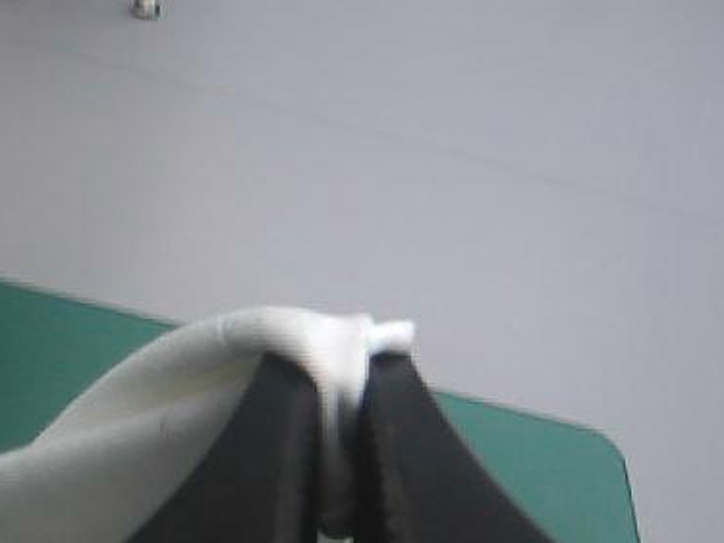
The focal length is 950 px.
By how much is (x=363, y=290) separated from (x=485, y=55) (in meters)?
1.24

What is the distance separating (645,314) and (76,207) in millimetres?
1310

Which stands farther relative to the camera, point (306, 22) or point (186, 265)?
point (306, 22)

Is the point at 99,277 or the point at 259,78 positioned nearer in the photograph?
the point at 99,277

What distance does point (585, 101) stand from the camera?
2937mm

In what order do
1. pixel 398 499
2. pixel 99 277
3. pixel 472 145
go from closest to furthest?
1. pixel 398 499
2. pixel 99 277
3. pixel 472 145

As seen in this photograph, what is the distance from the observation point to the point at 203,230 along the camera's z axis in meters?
2.09

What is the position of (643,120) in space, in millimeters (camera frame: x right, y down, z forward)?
(863, -463, 2931)

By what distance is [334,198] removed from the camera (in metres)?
2.28

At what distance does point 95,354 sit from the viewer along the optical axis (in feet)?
2.52

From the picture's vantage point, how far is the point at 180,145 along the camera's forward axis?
7.535 ft

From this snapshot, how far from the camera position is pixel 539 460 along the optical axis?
0.83 metres

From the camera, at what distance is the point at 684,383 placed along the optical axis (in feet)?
6.95

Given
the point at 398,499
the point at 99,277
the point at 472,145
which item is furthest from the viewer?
the point at 472,145

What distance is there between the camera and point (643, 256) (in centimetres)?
242.1

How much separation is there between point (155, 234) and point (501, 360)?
777 mm

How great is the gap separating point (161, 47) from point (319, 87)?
0.46 m

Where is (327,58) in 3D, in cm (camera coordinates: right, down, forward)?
(-10.2, -62.5, 276.2)

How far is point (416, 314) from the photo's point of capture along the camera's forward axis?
205.8cm

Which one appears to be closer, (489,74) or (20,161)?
(20,161)

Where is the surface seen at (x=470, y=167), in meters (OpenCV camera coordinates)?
(0.286, -0.276, 2.517)

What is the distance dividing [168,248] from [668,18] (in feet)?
7.77

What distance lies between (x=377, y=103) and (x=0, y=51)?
1019 millimetres
